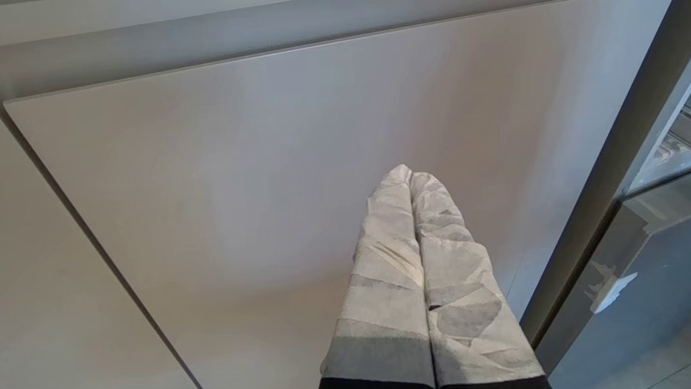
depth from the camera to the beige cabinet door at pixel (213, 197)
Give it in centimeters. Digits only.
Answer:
34.9
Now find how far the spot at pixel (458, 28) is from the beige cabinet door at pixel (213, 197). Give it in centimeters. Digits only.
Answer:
23.4
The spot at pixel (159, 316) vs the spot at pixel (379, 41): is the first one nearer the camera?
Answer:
no
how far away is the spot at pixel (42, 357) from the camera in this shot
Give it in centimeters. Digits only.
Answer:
38.7
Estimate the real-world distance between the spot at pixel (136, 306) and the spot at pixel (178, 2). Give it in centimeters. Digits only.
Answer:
27.0
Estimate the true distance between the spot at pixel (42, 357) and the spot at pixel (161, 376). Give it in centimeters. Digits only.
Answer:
12.4
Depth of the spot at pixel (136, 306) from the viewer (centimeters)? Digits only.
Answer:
39.2
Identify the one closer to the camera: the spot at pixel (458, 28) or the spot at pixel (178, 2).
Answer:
spot at pixel (178, 2)
